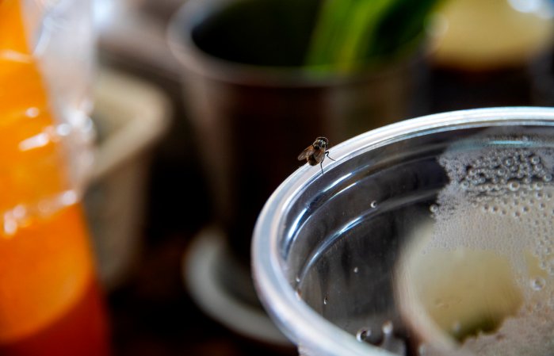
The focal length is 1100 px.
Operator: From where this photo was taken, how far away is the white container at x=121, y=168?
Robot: approximately 42.4 cm
